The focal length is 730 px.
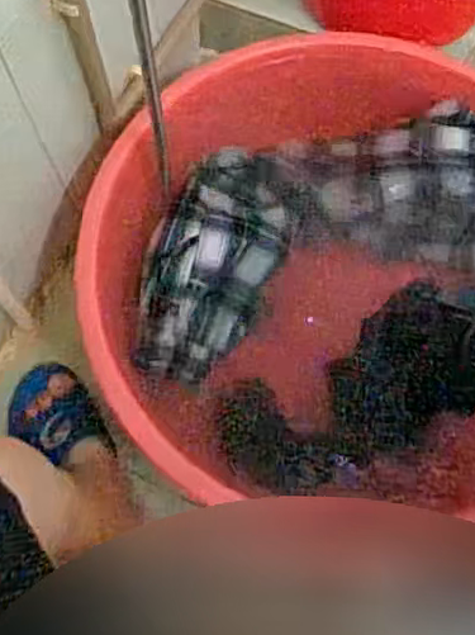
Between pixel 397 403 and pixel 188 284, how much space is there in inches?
9.69

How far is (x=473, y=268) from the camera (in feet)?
2.673

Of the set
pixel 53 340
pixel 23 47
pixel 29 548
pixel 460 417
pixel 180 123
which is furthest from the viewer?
pixel 53 340

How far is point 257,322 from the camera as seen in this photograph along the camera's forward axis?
791 mm

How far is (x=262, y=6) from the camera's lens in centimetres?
103.5

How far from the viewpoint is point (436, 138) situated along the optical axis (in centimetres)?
83.6

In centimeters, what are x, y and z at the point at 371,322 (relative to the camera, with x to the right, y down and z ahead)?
(14.4, 0.2, 79.4)

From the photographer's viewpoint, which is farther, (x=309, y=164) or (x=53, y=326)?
(x=53, y=326)

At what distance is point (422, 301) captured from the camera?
0.789 metres

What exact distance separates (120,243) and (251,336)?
169 mm

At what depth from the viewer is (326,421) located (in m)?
0.775

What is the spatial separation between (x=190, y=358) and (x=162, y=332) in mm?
38

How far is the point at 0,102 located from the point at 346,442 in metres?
0.475

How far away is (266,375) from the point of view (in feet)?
2.571

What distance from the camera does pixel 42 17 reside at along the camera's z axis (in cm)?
68.7

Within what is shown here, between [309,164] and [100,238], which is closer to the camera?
[100,238]

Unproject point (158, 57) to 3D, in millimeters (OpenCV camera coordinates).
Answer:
(-106, -345, 929)

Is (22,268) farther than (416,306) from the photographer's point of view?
Yes

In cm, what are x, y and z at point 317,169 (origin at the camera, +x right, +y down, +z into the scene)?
(9.6, -17.8, 85.4)

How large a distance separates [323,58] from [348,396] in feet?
1.350

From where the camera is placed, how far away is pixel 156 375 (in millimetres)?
761

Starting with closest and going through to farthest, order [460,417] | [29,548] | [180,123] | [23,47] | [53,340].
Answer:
[29,548]
[23,47]
[460,417]
[180,123]
[53,340]

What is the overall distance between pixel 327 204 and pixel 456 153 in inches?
6.54
